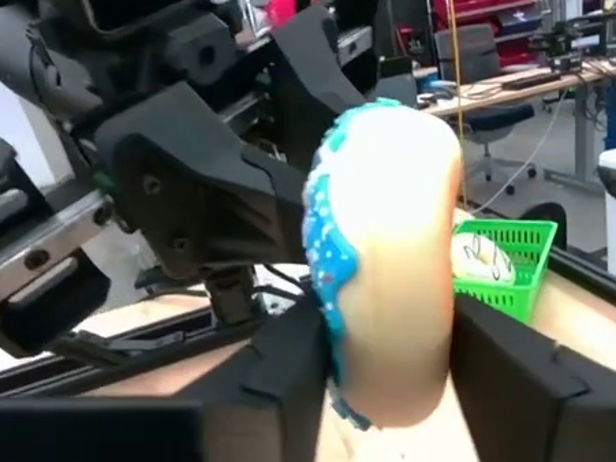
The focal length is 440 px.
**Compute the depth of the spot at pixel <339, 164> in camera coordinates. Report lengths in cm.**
8.8 cm.

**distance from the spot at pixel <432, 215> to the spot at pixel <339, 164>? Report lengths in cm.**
2.1 cm.

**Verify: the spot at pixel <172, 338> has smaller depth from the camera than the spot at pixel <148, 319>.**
Yes.

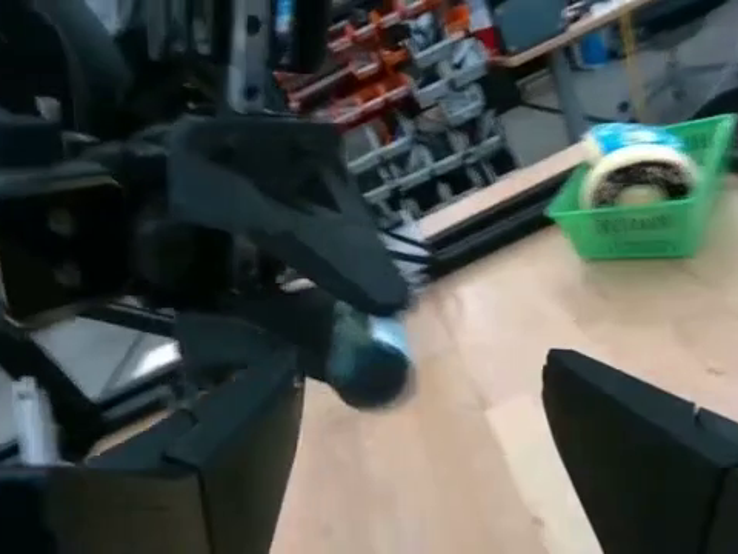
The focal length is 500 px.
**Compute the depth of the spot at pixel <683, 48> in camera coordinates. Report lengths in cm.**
274.4 cm.

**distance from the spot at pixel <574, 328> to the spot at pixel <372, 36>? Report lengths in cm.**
177.9 cm.

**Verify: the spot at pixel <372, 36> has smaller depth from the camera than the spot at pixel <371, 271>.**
No.

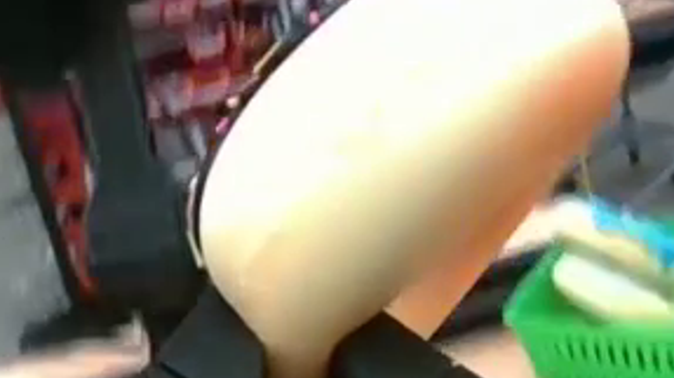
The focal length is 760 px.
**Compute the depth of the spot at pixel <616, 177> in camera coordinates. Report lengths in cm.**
303.7 cm.

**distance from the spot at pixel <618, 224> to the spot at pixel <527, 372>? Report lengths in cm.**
10.8 cm.

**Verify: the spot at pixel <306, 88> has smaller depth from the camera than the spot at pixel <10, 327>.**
Yes.

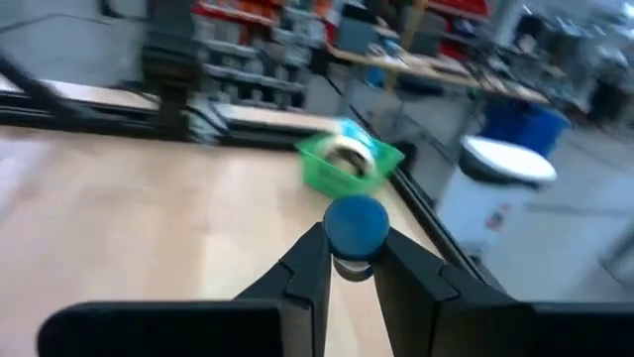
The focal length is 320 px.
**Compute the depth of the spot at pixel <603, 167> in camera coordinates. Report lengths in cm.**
394.1 cm.

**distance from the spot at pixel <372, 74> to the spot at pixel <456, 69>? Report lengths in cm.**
141.2 cm.

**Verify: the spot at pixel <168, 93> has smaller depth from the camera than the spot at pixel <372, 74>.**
Yes.

